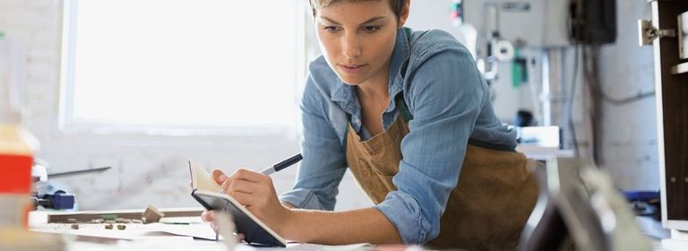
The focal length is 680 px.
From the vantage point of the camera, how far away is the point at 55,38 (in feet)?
8.61

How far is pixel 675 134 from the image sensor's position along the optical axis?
58.1 inches

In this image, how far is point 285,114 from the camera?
3018mm

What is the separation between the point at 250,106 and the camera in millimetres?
2988

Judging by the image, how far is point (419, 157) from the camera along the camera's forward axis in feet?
3.26

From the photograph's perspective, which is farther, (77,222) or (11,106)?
(77,222)

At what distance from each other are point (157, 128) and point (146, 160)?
0.18 metres

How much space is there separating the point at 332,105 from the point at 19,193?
758mm

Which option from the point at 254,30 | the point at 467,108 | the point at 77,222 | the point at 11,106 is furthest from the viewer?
the point at 254,30

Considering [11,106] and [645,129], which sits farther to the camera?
[645,129]

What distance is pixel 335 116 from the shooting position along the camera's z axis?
4.10 ft

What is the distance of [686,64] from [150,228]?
3.58ft

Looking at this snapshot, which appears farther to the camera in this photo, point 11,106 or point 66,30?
point 66,30

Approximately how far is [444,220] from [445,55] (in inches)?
11.7

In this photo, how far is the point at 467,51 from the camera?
1.09 m

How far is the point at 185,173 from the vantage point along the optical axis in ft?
8.93

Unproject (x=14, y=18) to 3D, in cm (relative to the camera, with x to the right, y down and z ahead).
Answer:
(-123, -40, 256)

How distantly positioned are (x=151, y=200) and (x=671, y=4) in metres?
1.96

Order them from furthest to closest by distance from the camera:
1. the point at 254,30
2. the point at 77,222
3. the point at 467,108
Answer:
the point at 254,30 → the point at 77,222 → the point at 467,108

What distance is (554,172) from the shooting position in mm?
439

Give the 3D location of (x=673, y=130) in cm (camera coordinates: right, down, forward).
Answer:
(71, 1, 148)

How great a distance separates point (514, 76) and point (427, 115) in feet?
6.82

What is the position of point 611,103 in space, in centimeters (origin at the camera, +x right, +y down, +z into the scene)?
(118, -10, 303)
